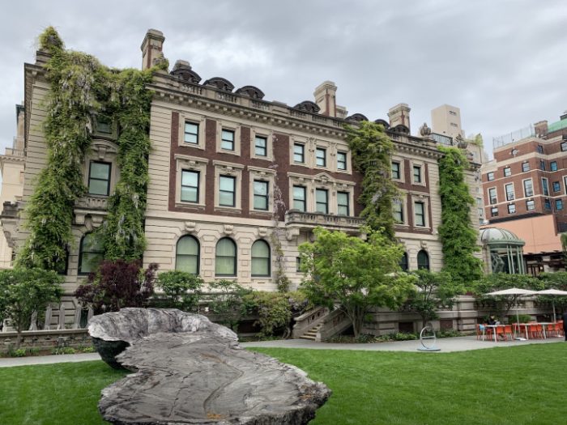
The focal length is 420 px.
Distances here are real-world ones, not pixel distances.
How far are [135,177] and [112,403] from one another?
20.1m

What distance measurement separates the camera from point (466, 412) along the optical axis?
7.32 m

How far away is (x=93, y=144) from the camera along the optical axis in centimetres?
2297

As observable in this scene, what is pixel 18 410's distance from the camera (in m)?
7.62

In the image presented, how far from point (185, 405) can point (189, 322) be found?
6268 mm

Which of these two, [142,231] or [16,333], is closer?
[16,333]

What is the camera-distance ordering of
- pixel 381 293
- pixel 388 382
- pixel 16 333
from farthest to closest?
1. pixel 381 293
2. pixel 16 333
3. pixel 388 382

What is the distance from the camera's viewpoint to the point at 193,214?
971 inches

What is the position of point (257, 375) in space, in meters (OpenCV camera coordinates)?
(-0.31, 1.95, 5.03)

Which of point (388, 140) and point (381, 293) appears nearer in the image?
point (381, 293)

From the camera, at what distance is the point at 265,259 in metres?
26.6

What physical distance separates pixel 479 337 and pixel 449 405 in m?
14.4

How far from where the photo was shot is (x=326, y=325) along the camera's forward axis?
65.7 feet

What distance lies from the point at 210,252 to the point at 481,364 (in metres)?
16.1

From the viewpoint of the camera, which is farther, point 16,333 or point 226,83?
point 226,83

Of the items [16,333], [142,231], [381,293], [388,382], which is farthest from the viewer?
[142,231]

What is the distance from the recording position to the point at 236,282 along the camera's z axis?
2364cm

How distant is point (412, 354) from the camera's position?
14.4 m

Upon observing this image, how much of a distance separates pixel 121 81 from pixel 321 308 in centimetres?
1678

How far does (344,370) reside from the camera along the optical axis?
11422 mm

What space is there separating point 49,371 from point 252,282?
14648 mm

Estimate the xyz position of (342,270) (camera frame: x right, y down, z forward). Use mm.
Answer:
(2699, 2680, 19297)

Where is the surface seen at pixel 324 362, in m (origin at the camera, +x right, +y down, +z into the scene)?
(1.25, 4.57, 12.80)
